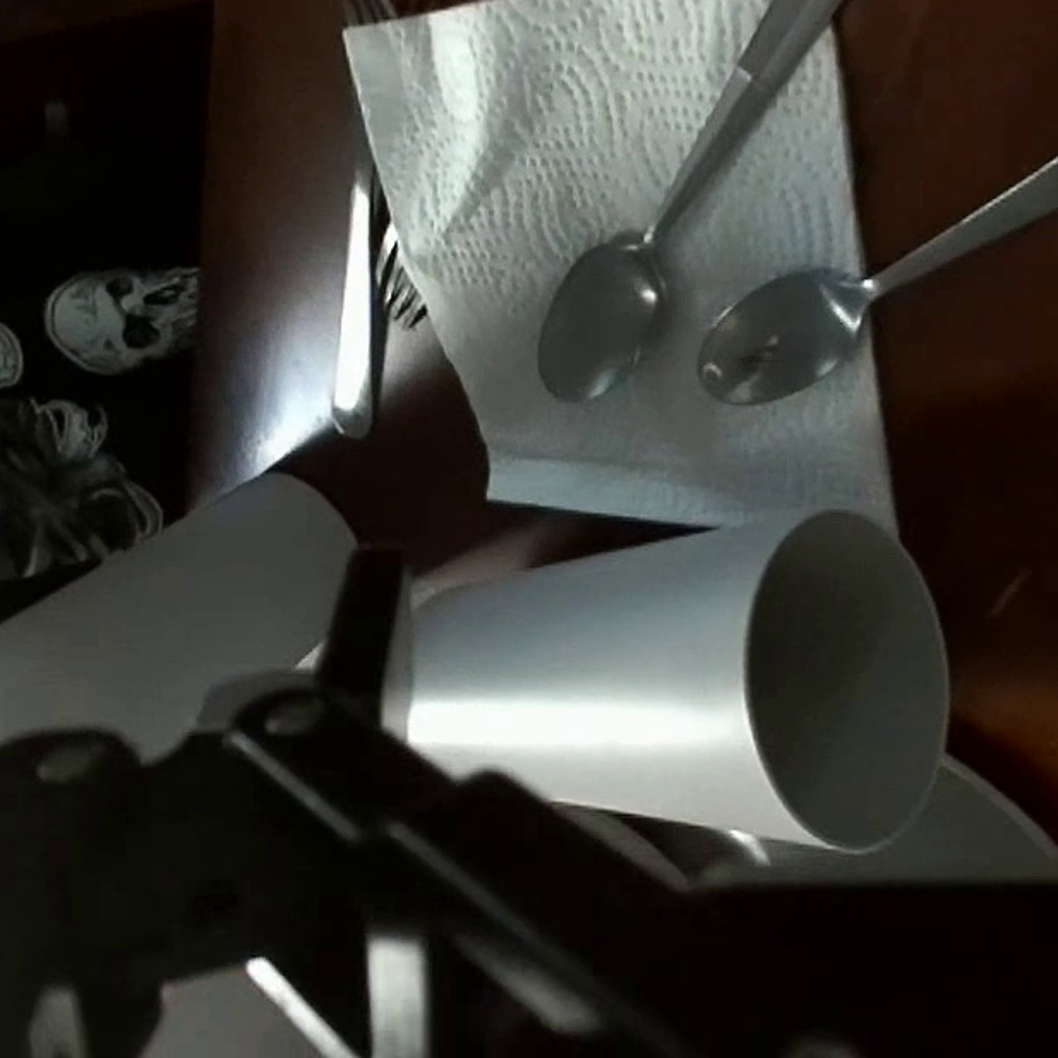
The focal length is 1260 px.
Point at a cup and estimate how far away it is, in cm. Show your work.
Pixel: (697, 678)
Edge pixels: (647, 815), (694, 536)
Span in the image = sqrt((694 - 647)**2 + (815 - 536)**2) = 283 px
Physical span ~ 7.7 cm
Distance from the camera = focal length * physical span / span in the image = 1260 * 7.7 / 283 = 34.3 cm
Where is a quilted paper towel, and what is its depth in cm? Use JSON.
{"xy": [537, 91], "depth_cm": 34.3}
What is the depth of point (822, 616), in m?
0.37
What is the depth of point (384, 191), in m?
0.38
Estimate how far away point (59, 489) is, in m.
0.57
